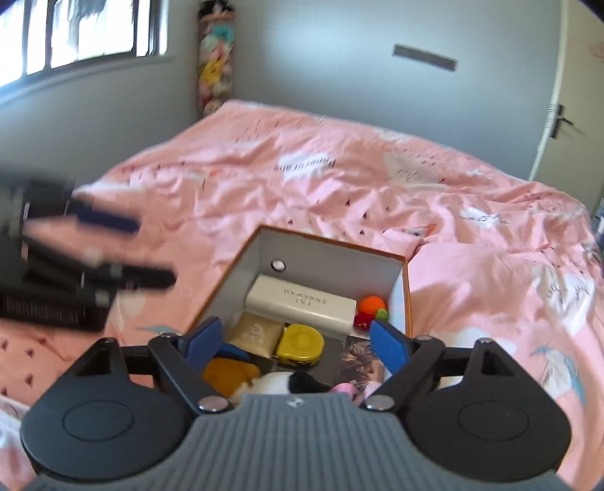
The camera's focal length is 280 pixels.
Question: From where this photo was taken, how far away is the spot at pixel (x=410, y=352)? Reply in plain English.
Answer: The camera is 9.1 centimetres from the spot at pixel (x=410, y=352).

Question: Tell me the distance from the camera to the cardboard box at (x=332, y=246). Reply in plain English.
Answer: Maybe 38.7 centimetres.

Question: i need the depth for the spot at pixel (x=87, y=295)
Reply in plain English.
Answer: Depth: 9.3 centimetres.

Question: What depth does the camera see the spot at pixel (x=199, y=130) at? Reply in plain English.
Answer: Maybe 98.2 centimetres.

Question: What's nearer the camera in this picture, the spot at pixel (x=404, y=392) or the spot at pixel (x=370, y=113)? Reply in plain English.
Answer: It's the spot at pixel (x=404, y=392).

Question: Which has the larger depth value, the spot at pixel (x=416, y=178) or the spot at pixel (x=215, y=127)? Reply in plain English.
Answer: The spot at pixel (x=215, y=127), I'd say.

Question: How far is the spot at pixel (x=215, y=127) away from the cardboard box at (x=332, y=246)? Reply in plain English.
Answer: Straight line: 87.7 centimetres.

